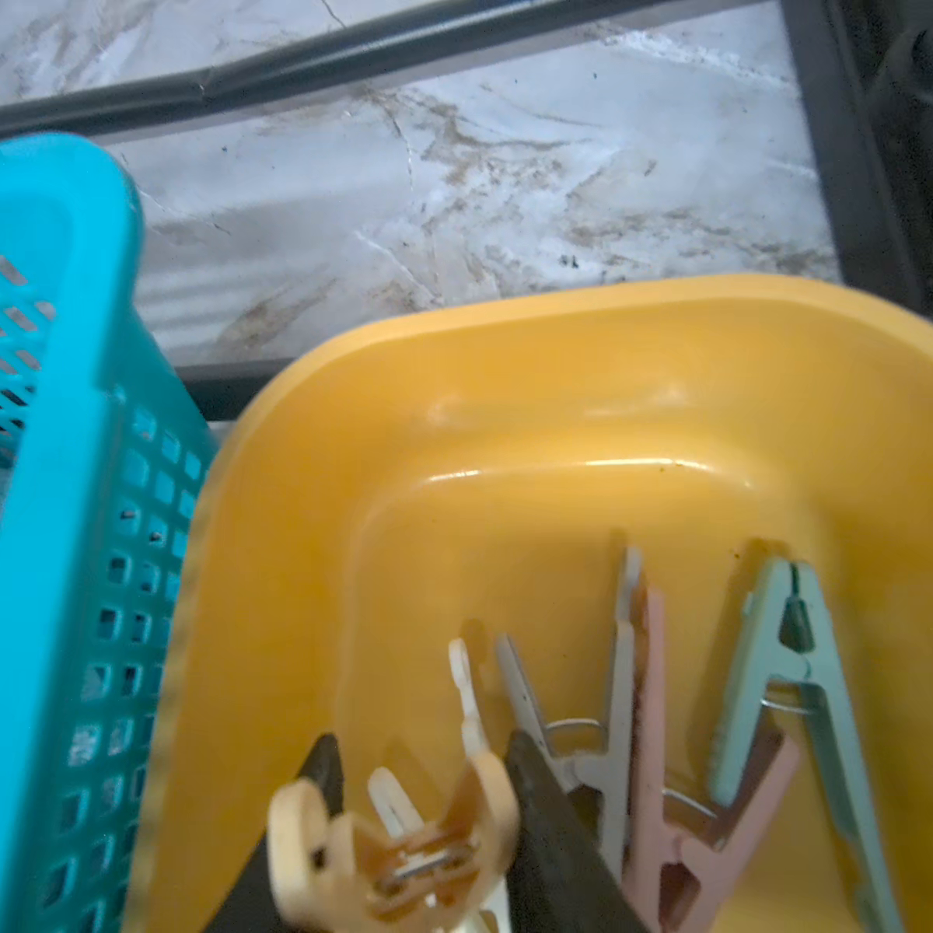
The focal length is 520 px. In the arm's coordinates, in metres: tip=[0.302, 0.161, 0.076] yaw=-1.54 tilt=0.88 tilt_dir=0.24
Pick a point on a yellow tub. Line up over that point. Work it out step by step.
Yellow tub: at (733, 419)
Spot straight below the gripper: (476, 740)
Gap right in the image ~ 0.073 m
Gap up in the image ~ 0.073 m
Image right, in the arm's axes = (cos(yaw), sin(yaw)) = (cos(-1.54), sin(-1.54)) = (0.031, -1.000)
Image up, in the arm's axes = (-sin(yaw), cos(yaw)) = (1.000, 0.031)
Move = gap right * image right + gap up * image up = 0.073 * (0.031, -1.000) + 0.073 * (1.000, 0.031) = (0.075, -0.071) m
New position = tip + move = (0.302, 0.161) + (0.075, -0.071) = (0.377, 0.090) m
Distance to move = sqrt(0.075**2 + (-0.071)**2) = 0.103 m
Lined up already (within 0.02 m)? 0.103 >= 0.02, so no
